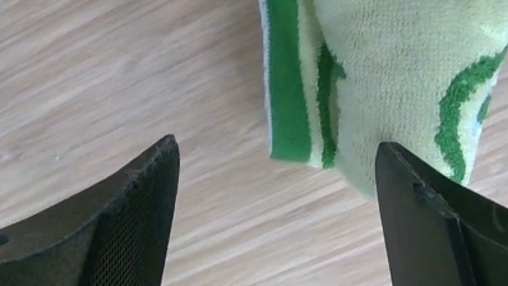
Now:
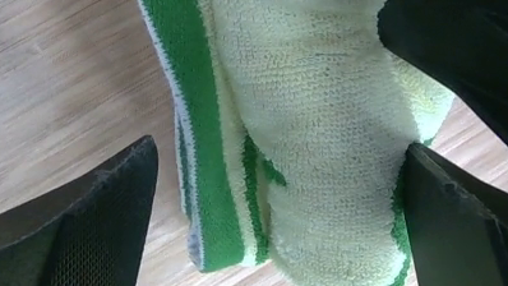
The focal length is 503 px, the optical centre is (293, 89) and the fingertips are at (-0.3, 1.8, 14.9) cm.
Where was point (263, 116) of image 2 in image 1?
[329, 9]
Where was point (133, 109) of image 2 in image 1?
[244, 14]
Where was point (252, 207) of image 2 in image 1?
[322, 108]
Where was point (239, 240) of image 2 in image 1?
[306, 134]
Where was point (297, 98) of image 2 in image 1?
out of view
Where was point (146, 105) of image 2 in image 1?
[254, 12]
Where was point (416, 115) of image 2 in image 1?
[475, 19]
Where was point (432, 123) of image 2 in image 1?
[493, 30]
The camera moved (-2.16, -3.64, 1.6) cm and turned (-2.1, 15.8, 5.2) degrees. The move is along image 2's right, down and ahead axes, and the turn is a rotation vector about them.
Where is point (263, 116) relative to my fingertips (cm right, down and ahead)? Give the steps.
Match in image 1: (329, 9)
Lens distortion: small
Without the rotation = (329, 9) rotated by (2.1, -15.8, -5.2) degrees = (180, -9)
Shift in y = -9 - 116 = -125 px
Pixels from centre = -9 - 89 = -98 px
Depth = (focal length × move down - pixels from centre × move ahead) / shift = (503 × (-3.64) - (-98) × 1.6) / (-125) = (-1830.92 - (-156.8)) / (-125) = -1674.12 / (-125) = 13.4 cm
Right of the camera = (x - centre x) × depth / focal length = (263 - 293) × 13.4 / 503 = -0.8 cm
Down from the camera = (y - centre y) × depth / focal length = (116 - 89) × 13.4 / 503 = 0.7 cm
Offset = (right, down, depth) - fingertips = (-0.8, 0.7, 13.4) - (-0.3, 1.8, 14.9) = (-0.5, -1.1, -1.5) cm
Between the fingers? no
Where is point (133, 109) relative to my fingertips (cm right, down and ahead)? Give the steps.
Match in image 1: (244, 14)
Lens distortion: small
Without the rotation = (244, 14) rotated by (2.1, -15.8, -5.2) degrees = (87, 1)
Shift in y = 1 - 109 = -108 px
Pixels from centre = 1 - 89 = -88 px
Depth = (focal length × move down - pixels from centre × move ahead) / shift = (503 × (-3.64) - (-88) × 1.6) / (-108) = (-1830.92 - (-140.8)) / (-108) = -1690.12 / (-108) = 15.6 cm
Right of the camera = (x - centre x) × depth / focal length = (133 - 293) × 15.6 / 503 = -5.0 cm
Down from the camera = (y - centre y) × depth / focal length = (109 - 89) × 15.6 / 503 = 0.6 cm
Offset = (right, down, depth) - fingertips = (-5.0, 0.6, 15.6) - (-0.3, 1.8, 14.9) = (-4.7, -1.2, 0.7) cm
Between the fingers? maybe
